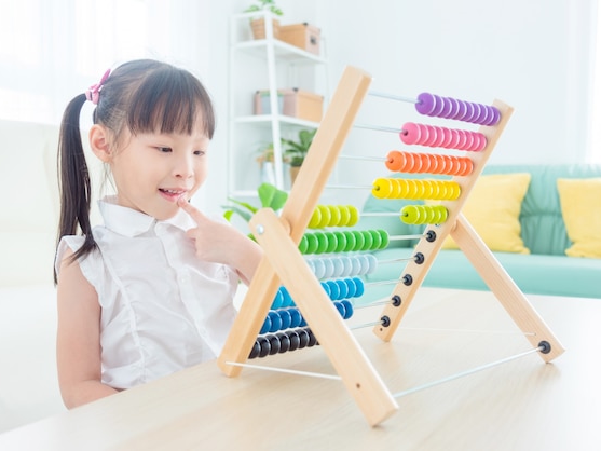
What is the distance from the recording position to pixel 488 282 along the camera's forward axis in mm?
1082

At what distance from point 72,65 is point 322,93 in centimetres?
243

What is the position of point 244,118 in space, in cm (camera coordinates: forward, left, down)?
(479, 39, -75)

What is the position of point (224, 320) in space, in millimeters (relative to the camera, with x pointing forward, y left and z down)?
(1159, 128, 161)

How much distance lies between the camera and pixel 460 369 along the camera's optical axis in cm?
98

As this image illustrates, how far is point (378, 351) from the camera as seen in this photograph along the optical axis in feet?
3.52

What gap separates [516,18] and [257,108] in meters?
1.92

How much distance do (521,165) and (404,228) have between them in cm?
82

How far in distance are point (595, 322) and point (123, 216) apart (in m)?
0.96

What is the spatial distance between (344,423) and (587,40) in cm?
447

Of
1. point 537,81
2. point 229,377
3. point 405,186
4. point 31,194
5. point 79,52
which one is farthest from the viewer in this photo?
point 537,81

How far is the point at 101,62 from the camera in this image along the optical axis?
375 cm

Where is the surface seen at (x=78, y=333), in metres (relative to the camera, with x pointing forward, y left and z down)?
(1.02, 0.33, 0.16)

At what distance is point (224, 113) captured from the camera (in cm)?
488

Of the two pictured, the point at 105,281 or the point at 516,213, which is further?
the point at 516,213

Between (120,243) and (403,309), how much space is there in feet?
1.57

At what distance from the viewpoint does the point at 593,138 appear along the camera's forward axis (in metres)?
4.55

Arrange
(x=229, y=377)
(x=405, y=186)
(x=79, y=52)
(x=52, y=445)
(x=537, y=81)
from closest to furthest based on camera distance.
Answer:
(x=52, y=445), (x=229, y=377), (x=405, y=186), (x=79, y=52), (x=537, y=81)

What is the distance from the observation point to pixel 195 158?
1135 millimetres

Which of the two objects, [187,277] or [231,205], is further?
[231,205]

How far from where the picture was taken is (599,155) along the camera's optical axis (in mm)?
4534

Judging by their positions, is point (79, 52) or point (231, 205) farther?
point (231, 205)

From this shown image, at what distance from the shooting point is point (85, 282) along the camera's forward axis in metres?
1.05
